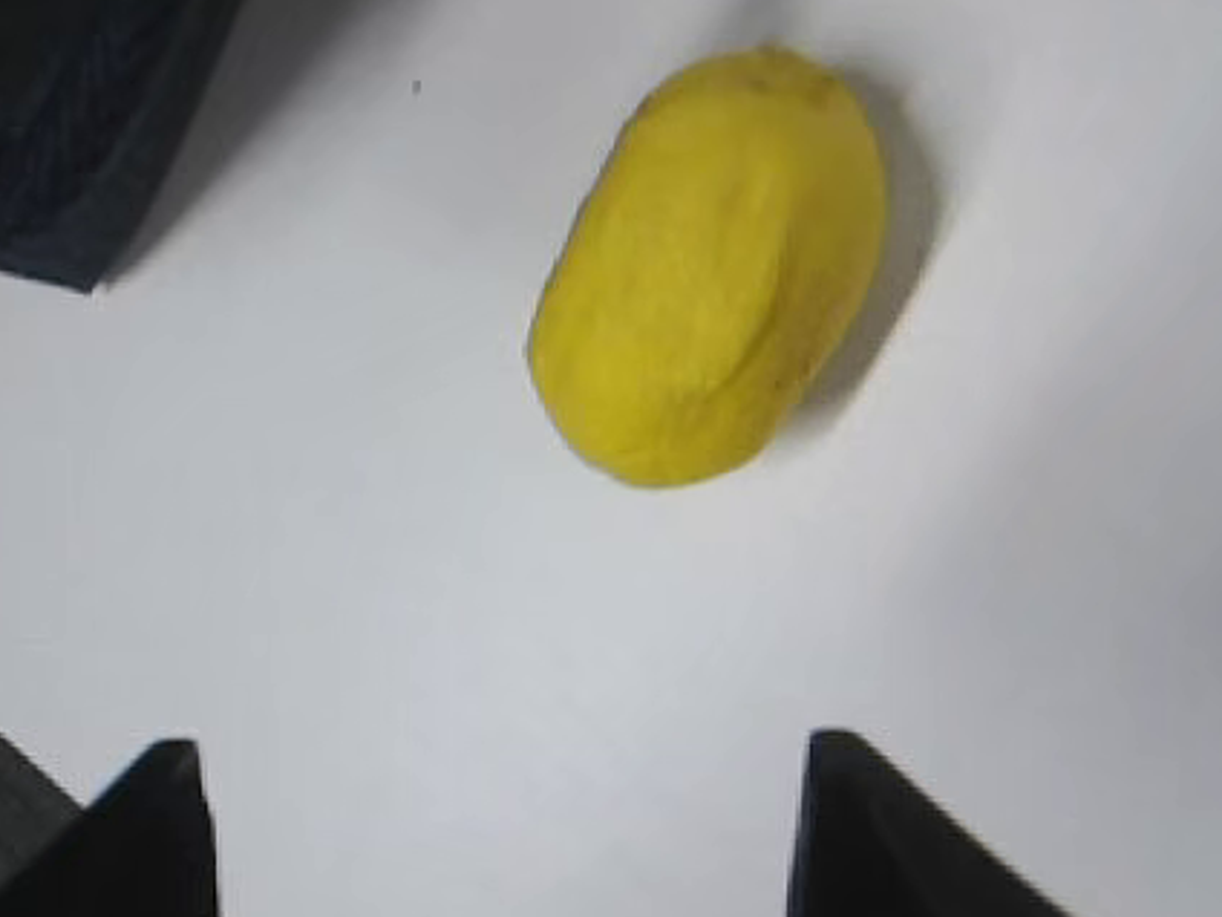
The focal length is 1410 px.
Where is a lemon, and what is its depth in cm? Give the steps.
Location: (710, 266)
Opposite edges: (608, 475), (825, 65)
Size in pixels = sqrt((825 - 608)^2 + (475 - 65)^2) = 464 px
True size ≈ 6.8 cm
Distance = focal length * true size / size in pixels = 1410 * 6.8 / 464 = 20.7 cm
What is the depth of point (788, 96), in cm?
19.7
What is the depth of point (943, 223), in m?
0.224
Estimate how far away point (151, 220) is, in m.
0.299
